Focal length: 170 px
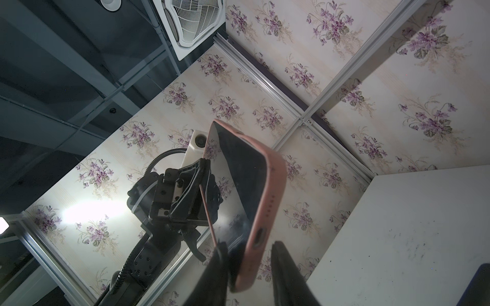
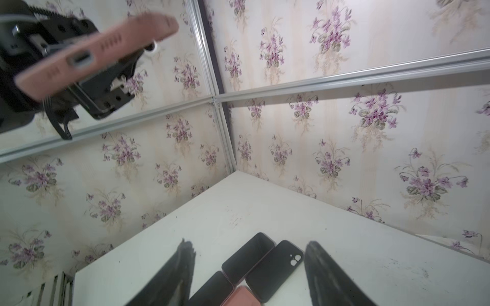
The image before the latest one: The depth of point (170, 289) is 625 millimetres.
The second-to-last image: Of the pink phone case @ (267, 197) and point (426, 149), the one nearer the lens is the pink phone case @ (267, 197).
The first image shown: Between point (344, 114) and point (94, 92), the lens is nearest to point (344, 114).
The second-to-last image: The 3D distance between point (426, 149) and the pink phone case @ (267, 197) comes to 686 millimetres.
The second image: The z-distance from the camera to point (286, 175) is 743 millimetres.
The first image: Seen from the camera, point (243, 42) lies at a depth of 830 millimetres.
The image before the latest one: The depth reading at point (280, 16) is 606 millimetres.
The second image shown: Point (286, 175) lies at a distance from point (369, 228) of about 331 millimetres.
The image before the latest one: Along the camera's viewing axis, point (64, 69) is 2070 millimetres out.
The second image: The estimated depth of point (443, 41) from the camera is 342 millimetres.
